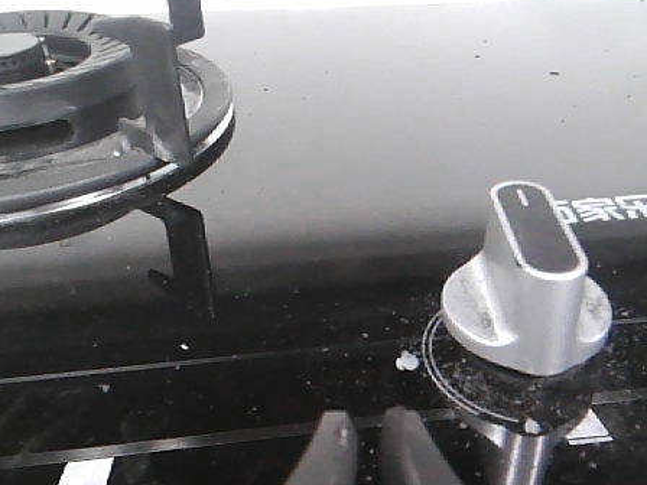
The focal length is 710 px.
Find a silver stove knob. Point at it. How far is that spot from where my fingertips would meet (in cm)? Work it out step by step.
Where the fingertips would meet: at (368, 463), depth: about 11.6 cm
Silver stove knob: at (524, 308), depth: about 16.3 cm
Ahead = object depth - fingertip depth = 16.3 - 11.6 = 4.7 cm
Right of the fingertips: about 3.6 cm
Down from the fingertips: about -2.2 cm
Straight-line distance = sqrt(ahead^2 + right^2 + down^2) = sqrt(4.7^2 + 3.6^2 + (-2.2)^2) = 6.3 cm
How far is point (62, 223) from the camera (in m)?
0.258
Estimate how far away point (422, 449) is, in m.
0.098
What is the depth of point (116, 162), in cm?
27.0
